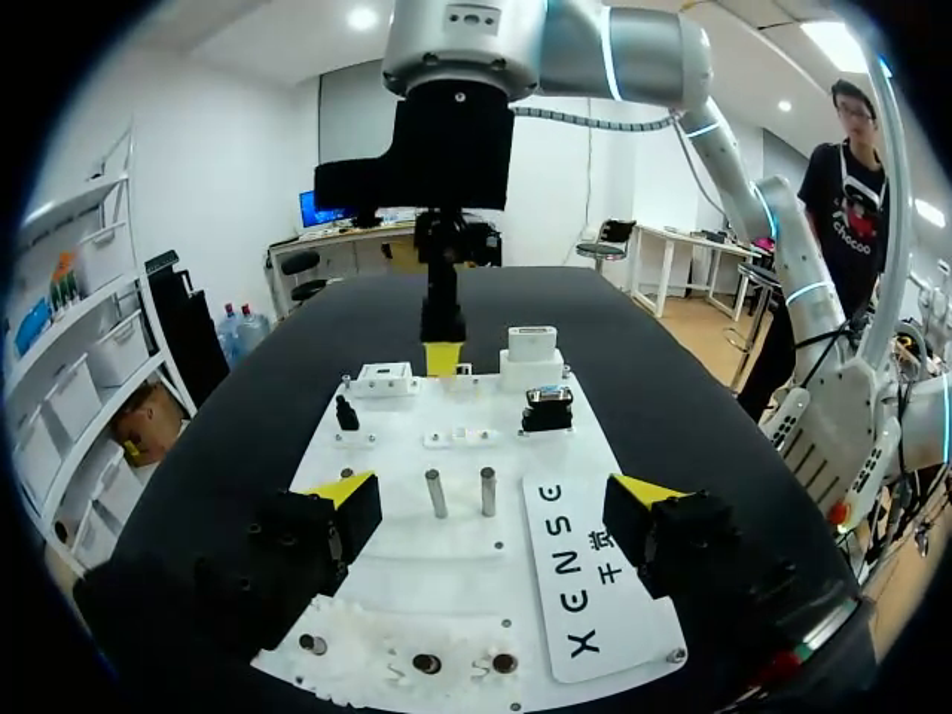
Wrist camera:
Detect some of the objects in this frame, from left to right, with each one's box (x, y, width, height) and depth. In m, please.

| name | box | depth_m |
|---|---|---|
| black stool | [280, 250, 47, 55] | 1.834 |
| black plug | [336, 396, 24, 35] | 0.230 |
| metal peg | [425, 470, 23, 49] | 0.160 |
| metal peg | [480, 467, 15, 51] | 0.161 |
| white connector block | [509, 326, 49, 37] | 0.288 |

